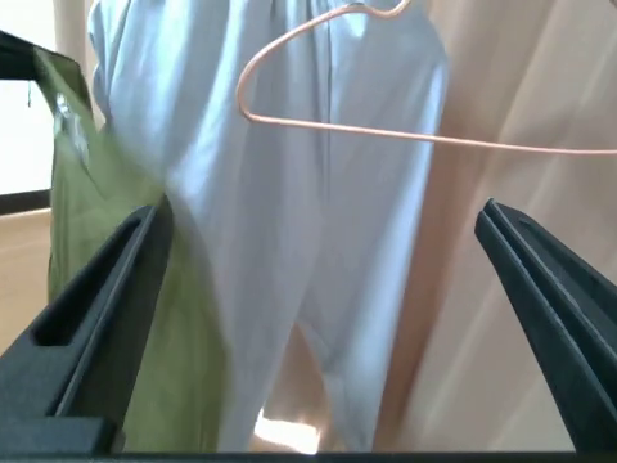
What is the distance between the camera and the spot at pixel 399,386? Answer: Roughly 71.1 cm.
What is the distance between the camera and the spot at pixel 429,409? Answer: Roughly 68.2 cm.
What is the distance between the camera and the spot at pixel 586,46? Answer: Roughly 42.3 cm.
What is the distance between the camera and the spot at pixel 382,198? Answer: Roughly 60.4 cm.
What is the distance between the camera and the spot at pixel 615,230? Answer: Roughly 46.0 cm.
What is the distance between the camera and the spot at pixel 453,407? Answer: Roughly 65.2 cm.
